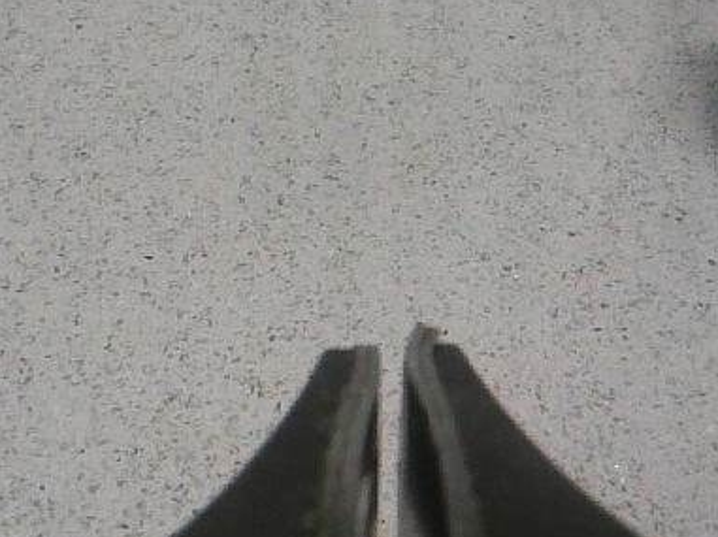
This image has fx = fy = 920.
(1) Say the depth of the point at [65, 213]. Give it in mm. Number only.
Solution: 371
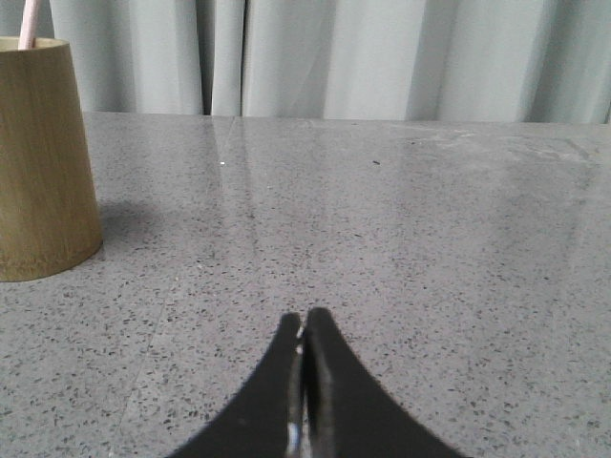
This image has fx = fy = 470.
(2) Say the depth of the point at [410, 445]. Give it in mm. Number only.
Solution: 61
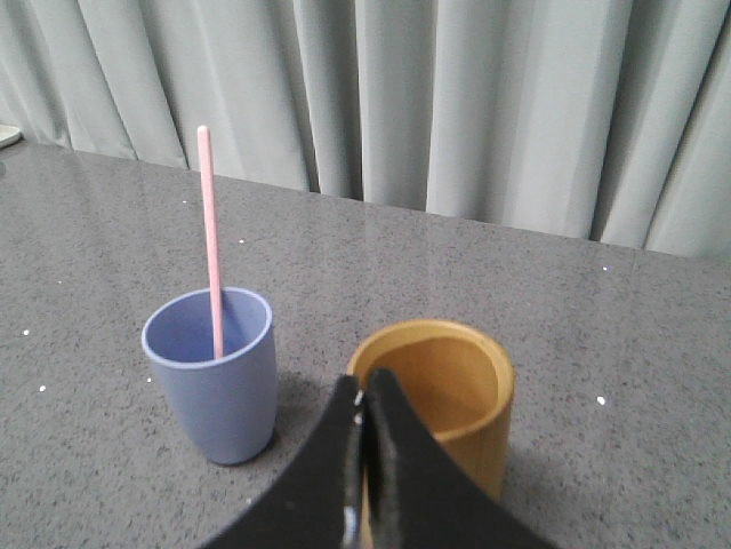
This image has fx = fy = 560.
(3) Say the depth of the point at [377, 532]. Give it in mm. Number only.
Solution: 91
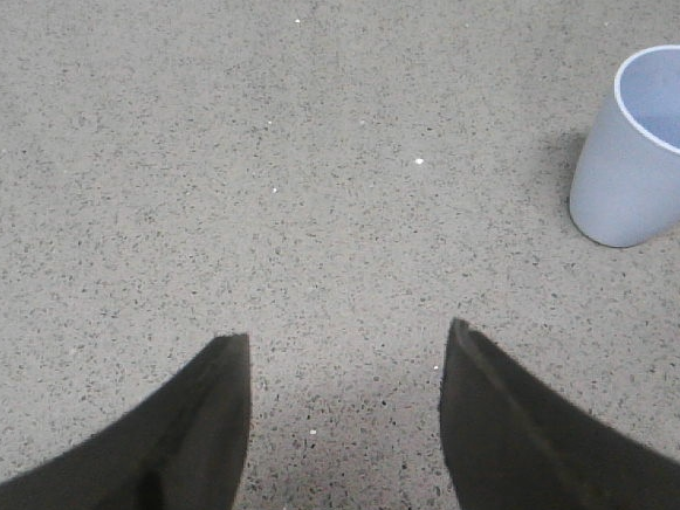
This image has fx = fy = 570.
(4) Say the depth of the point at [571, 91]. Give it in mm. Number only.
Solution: 428
